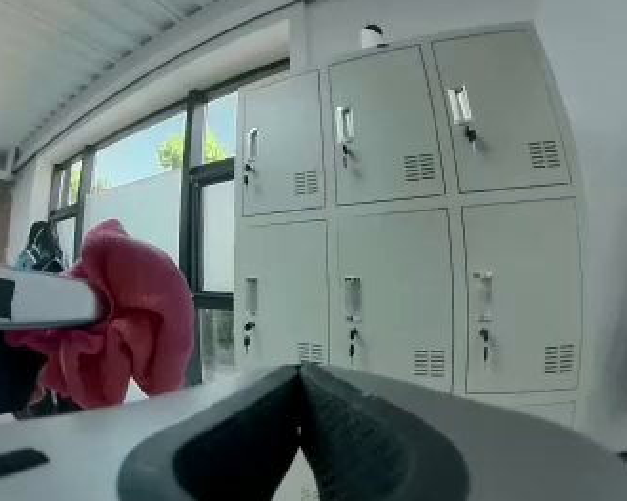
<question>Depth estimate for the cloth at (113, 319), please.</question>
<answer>Its depth is about 0.145 metres.</answer>
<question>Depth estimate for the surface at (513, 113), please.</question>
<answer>Its depth is about 0.566 metres.</answer>
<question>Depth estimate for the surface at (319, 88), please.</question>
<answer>Its depth is about 0.754 metres.</answer>
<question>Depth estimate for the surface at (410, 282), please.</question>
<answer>Its depth is about 0.650 metres.</answer>
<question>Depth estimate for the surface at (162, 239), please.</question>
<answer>Its depth is about 1.980 metres.</answer>
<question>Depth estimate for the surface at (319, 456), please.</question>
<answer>Its depth is about 0.096 metres.</answer>
